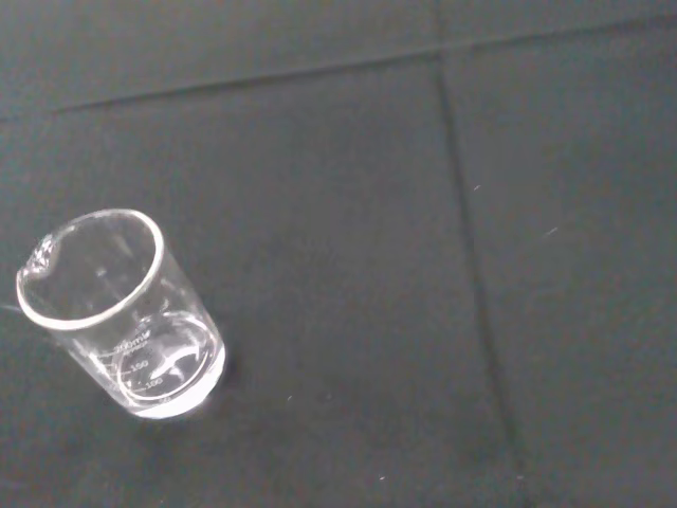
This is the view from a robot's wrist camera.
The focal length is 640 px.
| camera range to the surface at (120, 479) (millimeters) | 327 |
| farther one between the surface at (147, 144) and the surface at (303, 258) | surface at (147, 144) |
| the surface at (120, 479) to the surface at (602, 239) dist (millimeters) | 291 |
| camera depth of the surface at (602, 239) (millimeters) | 373 |
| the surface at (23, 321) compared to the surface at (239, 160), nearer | surface at (23, 321) |
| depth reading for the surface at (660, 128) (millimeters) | 422 |
